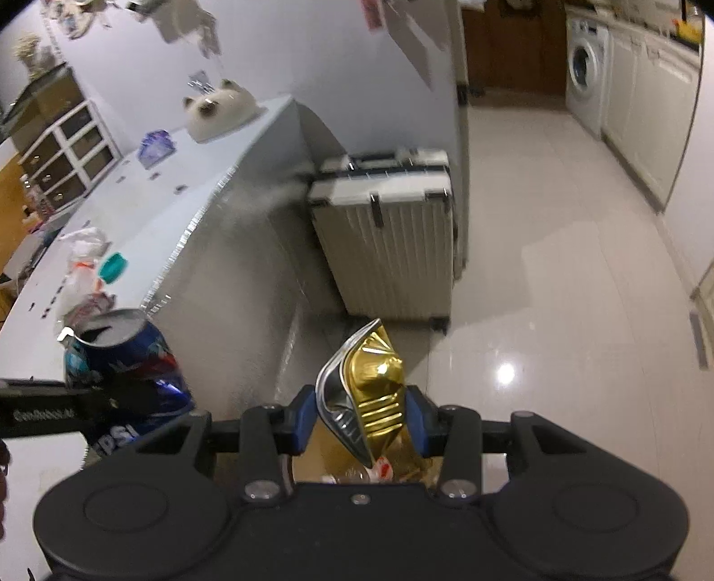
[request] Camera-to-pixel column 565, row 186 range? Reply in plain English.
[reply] It's roughly 143.2 centimetres from the lens.
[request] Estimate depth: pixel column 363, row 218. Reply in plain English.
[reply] Approximately 77.9 centimetres.
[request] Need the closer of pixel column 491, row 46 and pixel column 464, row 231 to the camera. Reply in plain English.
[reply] Closer: pixel column 464, row 231
